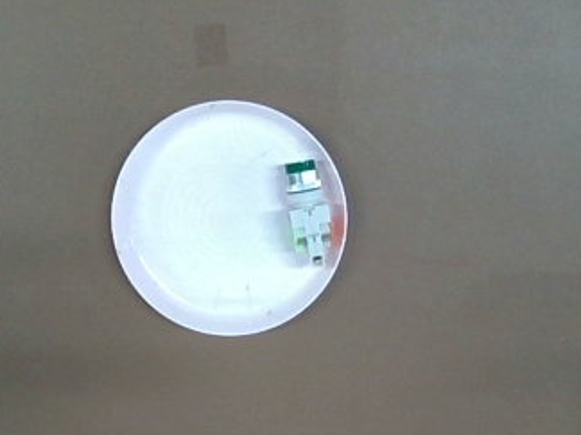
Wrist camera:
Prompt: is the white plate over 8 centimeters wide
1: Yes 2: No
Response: 1

